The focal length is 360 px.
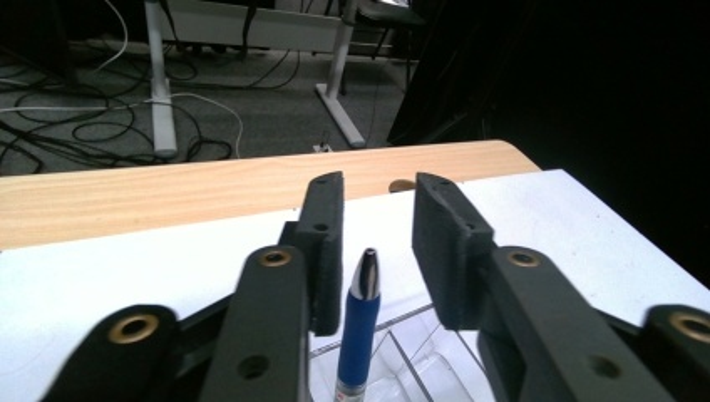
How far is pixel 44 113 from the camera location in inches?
48.94

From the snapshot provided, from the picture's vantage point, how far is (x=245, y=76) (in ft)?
5.716

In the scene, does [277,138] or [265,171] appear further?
[277,138]

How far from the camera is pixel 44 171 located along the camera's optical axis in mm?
1069

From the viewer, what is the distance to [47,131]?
118.8cm

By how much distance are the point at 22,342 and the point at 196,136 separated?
124.8 cm

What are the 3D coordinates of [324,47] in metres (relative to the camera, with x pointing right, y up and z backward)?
(-0.126, 0.659, -1.563)

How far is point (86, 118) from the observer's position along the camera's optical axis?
1.276m

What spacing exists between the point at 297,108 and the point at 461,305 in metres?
1.658

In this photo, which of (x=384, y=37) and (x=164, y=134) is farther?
(x=384, y=37)

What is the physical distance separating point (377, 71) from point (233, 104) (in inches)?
38.51

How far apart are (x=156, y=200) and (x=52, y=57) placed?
4.008 ft

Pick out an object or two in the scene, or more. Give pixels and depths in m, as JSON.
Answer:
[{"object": "blue pen", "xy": [359, 327], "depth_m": 0.110}]

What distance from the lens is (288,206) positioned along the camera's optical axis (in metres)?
0.342

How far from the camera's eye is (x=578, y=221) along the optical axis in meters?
0.411

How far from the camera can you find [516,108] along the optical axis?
3.953 feet

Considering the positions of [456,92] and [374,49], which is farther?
[374,49]

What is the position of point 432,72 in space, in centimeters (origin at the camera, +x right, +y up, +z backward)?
(27.7, 44.3, -125.8)
